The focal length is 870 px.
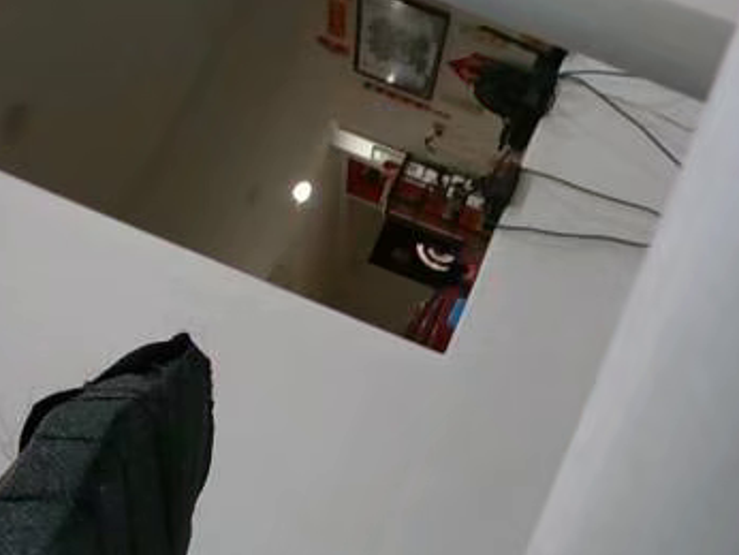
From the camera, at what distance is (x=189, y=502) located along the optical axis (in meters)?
0.099

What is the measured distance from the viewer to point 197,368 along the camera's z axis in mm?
106

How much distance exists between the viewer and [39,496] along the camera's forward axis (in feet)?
0.246

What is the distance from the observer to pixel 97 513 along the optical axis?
0.074 metres

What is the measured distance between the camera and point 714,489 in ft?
0.326

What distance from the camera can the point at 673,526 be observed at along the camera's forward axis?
105 millimetres
